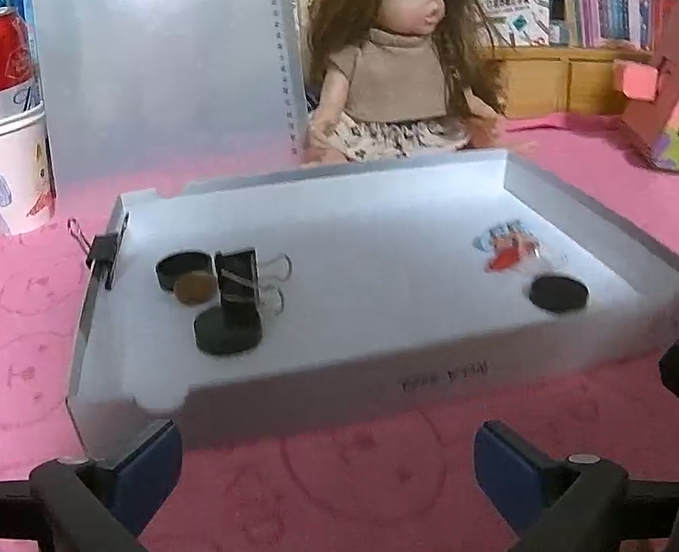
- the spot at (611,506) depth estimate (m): 0.080
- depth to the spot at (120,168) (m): 0.455
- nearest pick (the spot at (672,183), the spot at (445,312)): spot at (445,312)
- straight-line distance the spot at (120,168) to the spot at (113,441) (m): 0.304
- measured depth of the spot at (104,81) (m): 0.442
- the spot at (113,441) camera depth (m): 0.209
